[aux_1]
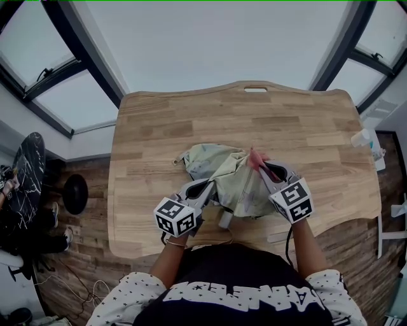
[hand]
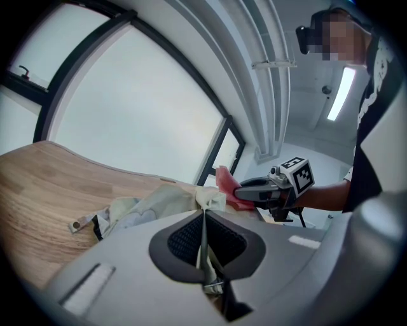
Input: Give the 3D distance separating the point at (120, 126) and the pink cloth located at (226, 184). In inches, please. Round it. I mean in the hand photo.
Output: 33 inches
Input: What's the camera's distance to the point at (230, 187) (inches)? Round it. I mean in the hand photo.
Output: 9 inches
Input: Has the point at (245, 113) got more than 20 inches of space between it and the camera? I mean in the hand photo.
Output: yes
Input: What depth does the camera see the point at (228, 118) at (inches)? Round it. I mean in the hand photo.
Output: 53 inches
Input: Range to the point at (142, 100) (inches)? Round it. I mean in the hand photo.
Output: 25 inches
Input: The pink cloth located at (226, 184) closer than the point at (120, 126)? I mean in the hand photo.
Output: yes
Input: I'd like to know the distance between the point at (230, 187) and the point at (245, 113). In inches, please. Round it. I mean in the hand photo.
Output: 49 inches
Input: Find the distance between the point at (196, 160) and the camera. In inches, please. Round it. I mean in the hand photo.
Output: 50 inches
